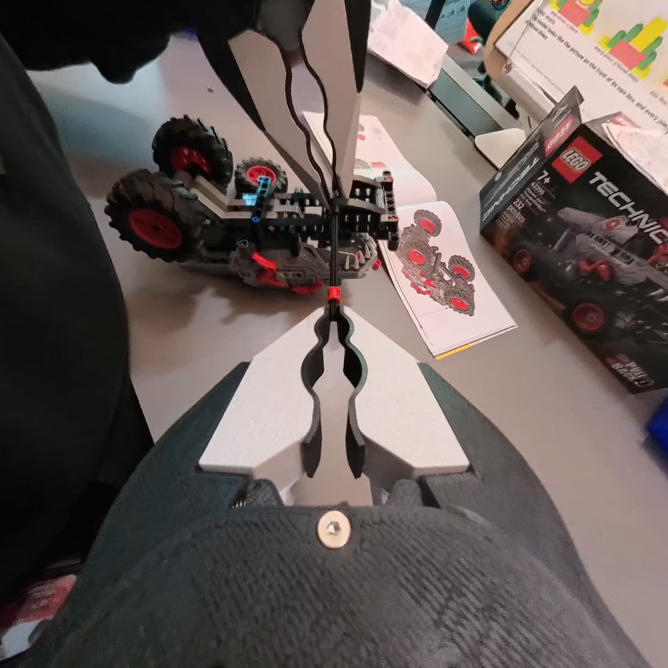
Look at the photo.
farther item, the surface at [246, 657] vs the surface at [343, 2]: the surface at [343, 2]
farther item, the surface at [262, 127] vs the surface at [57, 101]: the surface at [57, 101]
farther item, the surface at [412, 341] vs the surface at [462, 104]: the surface at [462, 104]
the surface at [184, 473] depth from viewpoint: 62 millimeters
